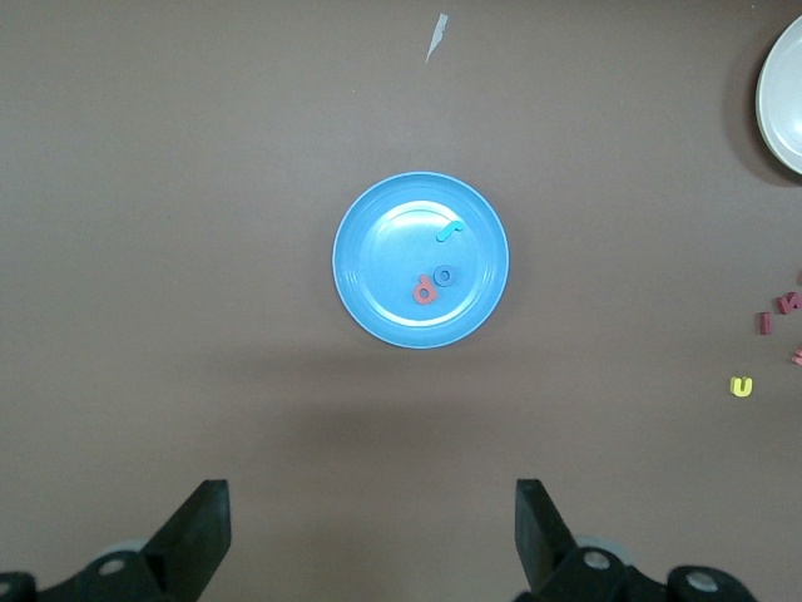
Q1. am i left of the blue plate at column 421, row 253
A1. yes

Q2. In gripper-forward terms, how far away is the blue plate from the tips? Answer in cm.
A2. 40.8 centimeters

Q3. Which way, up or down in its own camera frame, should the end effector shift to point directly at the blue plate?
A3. up

